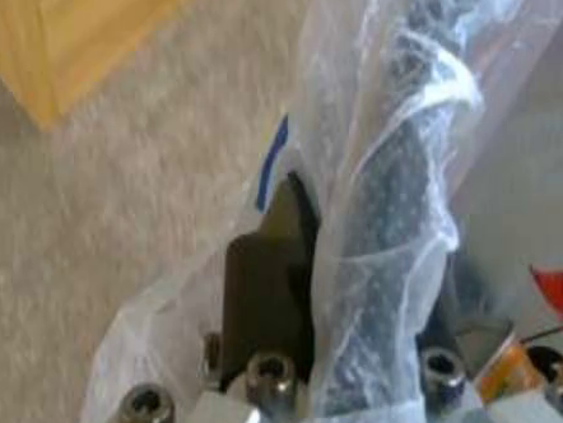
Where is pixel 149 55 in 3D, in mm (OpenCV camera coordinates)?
(-112, -99, 522)

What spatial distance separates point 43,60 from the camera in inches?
16.88

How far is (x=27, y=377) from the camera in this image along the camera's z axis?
40.4 cm

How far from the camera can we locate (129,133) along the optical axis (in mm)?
490

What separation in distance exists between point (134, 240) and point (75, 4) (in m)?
0.132

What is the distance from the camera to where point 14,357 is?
0.407 metres

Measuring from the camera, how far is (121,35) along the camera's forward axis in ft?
1.609

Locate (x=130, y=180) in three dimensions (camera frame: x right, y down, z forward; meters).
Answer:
(-0.117, -0.018, 0.475)

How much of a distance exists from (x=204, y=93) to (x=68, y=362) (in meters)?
0.201

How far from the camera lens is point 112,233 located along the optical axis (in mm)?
456

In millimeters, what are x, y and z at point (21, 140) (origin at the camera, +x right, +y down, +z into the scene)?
(-201, -41, 468)

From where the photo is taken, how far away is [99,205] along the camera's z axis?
462 millimetres

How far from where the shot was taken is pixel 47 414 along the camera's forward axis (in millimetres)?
397

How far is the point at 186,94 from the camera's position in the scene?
1.686ft

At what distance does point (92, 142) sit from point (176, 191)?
0.237 ft
